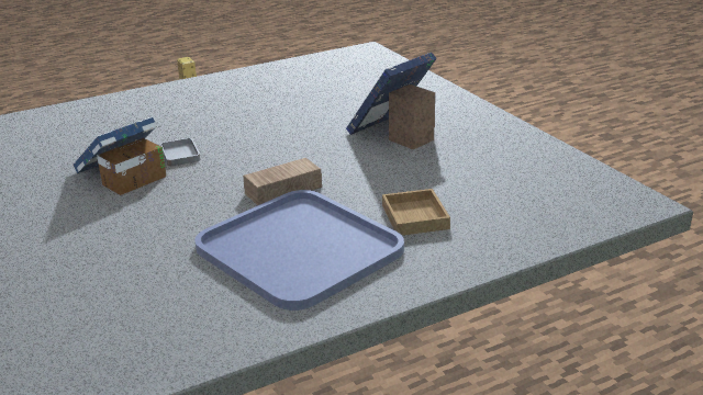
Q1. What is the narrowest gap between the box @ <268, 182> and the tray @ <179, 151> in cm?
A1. 12.7

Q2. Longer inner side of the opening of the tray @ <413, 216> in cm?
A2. 6.8

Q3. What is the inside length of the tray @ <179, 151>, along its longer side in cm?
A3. 6.1

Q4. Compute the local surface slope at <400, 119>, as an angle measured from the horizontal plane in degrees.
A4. 90

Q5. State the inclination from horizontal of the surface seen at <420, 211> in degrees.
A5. 0

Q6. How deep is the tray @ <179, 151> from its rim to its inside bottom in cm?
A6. 0.8

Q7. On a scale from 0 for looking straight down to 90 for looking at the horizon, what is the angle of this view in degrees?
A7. 61

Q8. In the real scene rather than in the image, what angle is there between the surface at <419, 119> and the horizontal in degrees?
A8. 90

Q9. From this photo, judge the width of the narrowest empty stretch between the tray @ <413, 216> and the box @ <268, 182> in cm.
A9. 9.3

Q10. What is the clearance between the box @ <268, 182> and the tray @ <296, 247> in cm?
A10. 0.7

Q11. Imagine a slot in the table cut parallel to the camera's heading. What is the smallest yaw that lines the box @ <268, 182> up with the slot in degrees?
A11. 59

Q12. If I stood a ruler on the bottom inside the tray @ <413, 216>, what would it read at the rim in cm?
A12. 1.3

